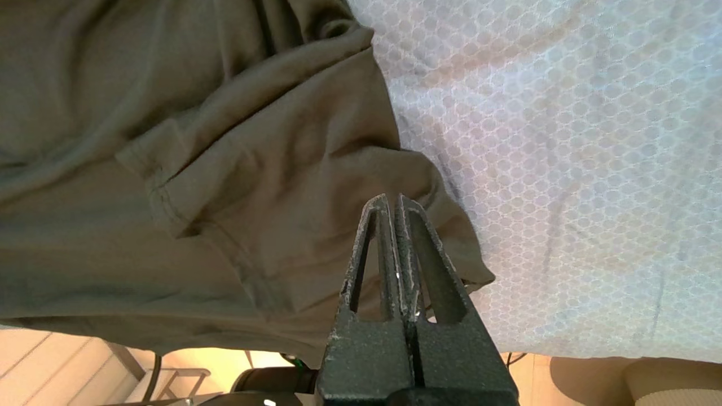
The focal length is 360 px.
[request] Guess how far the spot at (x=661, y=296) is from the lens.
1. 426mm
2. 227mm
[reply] 2
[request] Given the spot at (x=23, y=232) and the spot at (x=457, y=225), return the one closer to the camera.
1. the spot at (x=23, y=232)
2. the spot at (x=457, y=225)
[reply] 2
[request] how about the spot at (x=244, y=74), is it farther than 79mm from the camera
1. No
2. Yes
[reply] 2
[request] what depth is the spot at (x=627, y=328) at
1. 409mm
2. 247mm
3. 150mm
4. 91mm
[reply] 2
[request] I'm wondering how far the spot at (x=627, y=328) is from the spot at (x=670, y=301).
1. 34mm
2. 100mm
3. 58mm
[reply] 1
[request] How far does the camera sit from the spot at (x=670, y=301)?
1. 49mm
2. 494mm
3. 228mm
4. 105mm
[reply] 3
